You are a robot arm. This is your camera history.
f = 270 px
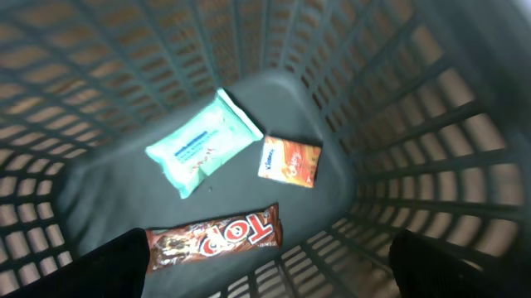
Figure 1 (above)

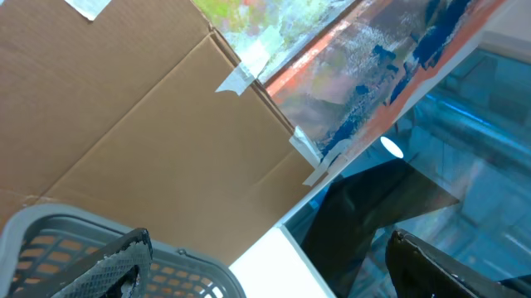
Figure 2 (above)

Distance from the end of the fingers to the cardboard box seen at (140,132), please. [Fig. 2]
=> 44.7 centimetres.
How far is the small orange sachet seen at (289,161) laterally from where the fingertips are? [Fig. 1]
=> Right by 2.9 centimetres.
